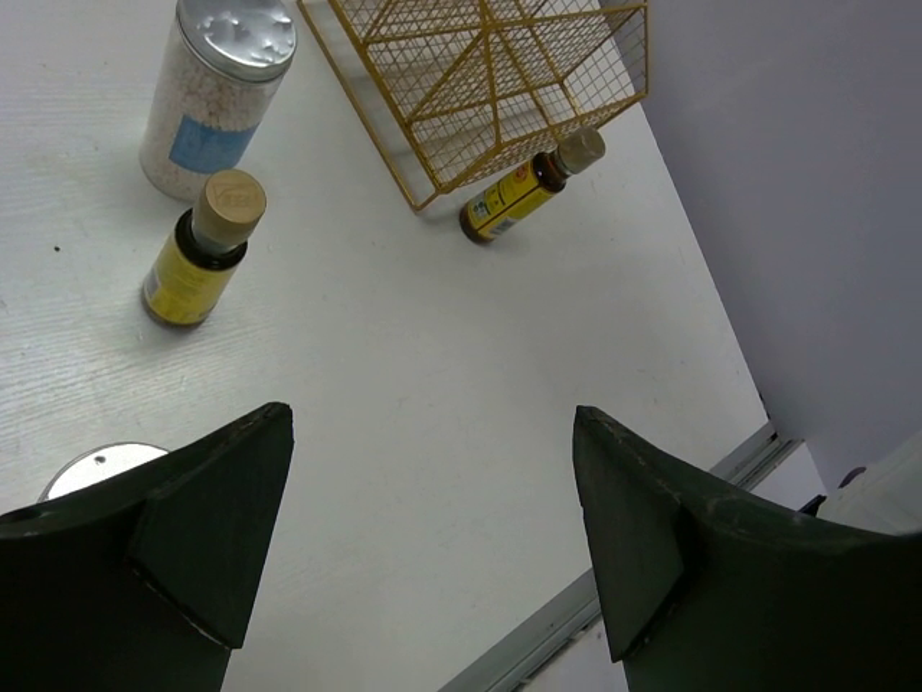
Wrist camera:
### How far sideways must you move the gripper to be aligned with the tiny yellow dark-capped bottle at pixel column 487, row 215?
right by 3.7 centimetres

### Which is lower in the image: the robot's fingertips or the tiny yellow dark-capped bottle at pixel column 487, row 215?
the robot's fingertips

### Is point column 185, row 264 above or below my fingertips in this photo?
above

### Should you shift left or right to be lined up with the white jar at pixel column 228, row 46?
left

